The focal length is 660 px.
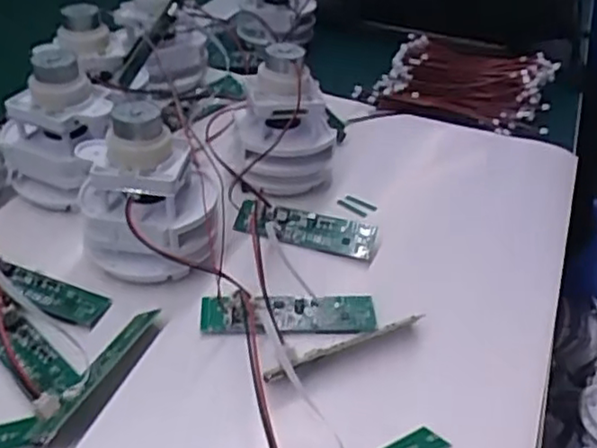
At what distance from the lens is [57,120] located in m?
0.365

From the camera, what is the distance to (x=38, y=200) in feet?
1.280

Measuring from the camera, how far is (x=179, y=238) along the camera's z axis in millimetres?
329

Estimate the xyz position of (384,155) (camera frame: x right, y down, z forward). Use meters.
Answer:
(0.063, -0.051, 0.486)

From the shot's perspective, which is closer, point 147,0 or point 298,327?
point 298,327

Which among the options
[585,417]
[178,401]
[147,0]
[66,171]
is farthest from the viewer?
[585,417]

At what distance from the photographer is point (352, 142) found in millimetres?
482

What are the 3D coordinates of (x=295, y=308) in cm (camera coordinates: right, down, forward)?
(-0.2, 4.2, 33.2)

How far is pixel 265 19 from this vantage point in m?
0.590

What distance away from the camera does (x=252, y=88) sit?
399 millimetres

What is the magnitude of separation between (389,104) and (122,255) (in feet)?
0.895

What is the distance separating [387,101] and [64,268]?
0.962 feet

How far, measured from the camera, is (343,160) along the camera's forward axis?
0.477m

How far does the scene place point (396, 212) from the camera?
509 mm

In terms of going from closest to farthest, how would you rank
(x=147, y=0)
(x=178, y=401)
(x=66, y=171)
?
(x=178, y=401) → (x=66, y=171) → (x=147, y=0)

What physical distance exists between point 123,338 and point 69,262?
0.065 meters

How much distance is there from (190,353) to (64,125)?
147 mm

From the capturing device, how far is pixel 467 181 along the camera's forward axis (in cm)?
49.8

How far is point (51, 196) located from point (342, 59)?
14.90 inches

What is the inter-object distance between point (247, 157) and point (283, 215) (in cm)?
4.3

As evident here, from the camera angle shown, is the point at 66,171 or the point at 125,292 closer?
the point at 125,292

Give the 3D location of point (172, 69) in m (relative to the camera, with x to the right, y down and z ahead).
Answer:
(-0.100, -0.123, 0.526)

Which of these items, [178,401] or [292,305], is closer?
[178,401]
